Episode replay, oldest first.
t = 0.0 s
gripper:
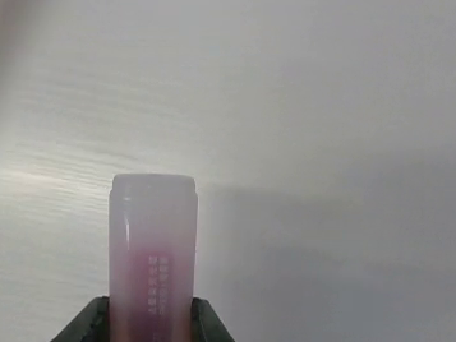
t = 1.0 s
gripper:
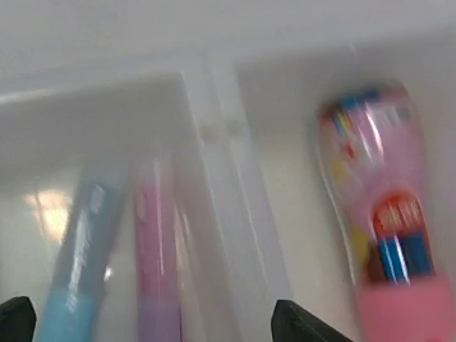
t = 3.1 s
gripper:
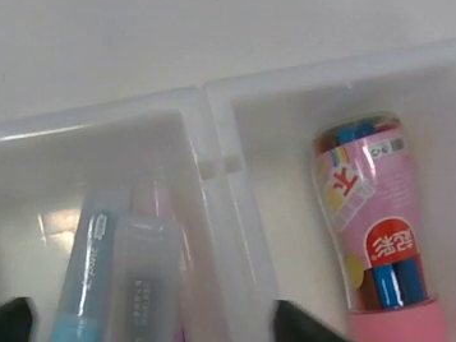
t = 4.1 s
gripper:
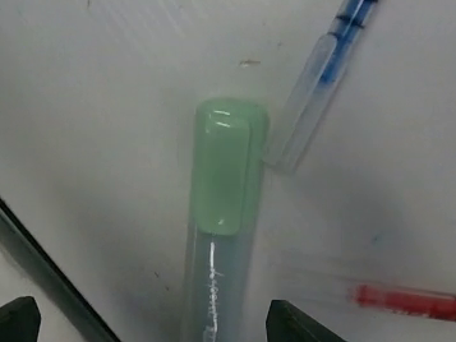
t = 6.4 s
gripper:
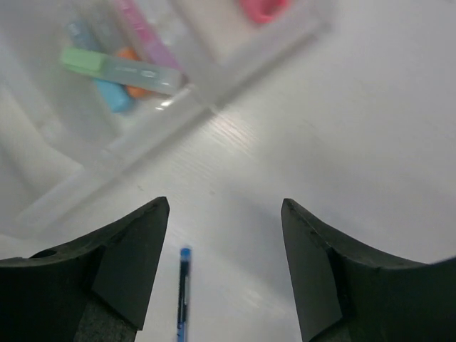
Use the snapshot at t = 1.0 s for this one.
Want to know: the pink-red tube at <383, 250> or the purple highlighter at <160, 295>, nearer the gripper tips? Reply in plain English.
Looking at the pink-red tube at <383, 250> and the purple highlighter at <160, 295>, the one closer to the robot's fingers is the purple highlighter.
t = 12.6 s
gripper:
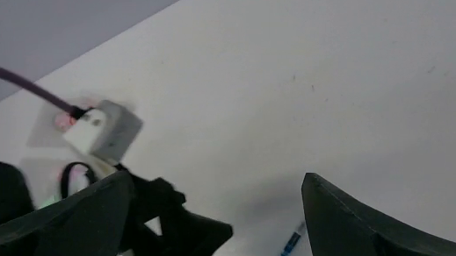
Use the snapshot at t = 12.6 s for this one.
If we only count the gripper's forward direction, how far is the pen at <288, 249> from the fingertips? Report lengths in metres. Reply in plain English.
Projected onto the approach axis, the distance from the fingertips to the pen at <288, 249> comes to 0.085 metres.
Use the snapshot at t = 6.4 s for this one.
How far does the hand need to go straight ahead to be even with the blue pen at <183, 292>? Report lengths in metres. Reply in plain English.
Projected onto the approach axis, the distance from the fingertips to the blue pen at <183, 292> comes to 0.008 metres.
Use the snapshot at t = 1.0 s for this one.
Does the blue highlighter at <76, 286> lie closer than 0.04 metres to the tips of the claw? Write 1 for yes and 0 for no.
0
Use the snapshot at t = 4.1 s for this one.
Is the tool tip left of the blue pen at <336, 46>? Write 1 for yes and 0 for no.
1
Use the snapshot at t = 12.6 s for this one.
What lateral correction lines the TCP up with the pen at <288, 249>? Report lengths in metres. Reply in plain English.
Lining my fingers up with the pen at <288, 249> takes a sideways move of 0.079 metres to the right.
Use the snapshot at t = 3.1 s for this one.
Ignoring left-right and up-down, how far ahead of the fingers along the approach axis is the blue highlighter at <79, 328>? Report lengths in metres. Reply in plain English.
The fingertips would come level with the blue highlighter at <79, 328> after a forward move of 0.042 metres.
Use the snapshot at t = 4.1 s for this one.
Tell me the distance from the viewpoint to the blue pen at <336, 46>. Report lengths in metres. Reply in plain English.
The depth of the blue pen at <336, 46> is 0.162 metres.
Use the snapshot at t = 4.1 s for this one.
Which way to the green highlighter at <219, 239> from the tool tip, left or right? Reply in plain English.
The side of the gripper that the green highlighter at <219, 239> is on is the right.
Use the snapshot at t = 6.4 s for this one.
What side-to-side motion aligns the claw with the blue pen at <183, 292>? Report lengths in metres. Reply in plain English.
Taken left-right from the claw, the blue pen at <183, 292> is located 0.048 metres to the left.
